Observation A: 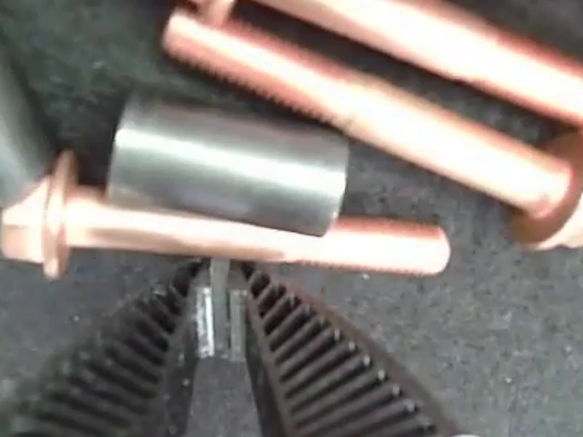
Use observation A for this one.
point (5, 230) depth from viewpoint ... 4.5 inches
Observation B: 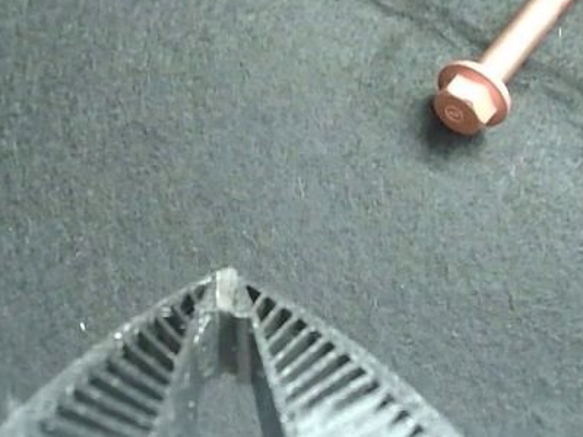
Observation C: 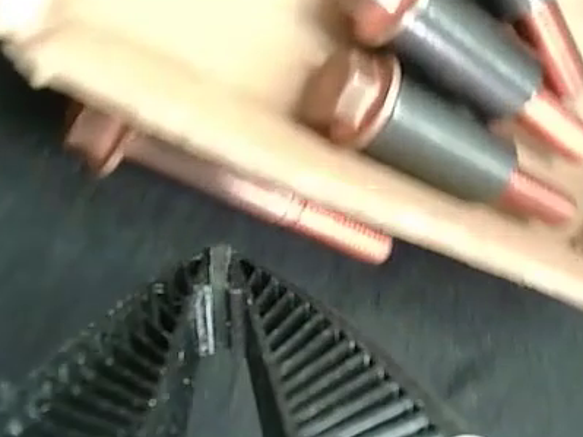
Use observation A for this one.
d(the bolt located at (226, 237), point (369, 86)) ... 1.4 inches
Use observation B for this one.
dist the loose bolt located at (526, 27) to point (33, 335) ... 5.5 inches
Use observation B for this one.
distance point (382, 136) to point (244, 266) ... 1.9 inches
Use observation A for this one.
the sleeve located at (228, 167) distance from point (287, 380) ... 1.4 inches
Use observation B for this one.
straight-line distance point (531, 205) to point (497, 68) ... 1.4 inches
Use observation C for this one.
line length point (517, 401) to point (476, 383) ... 0.6 inches
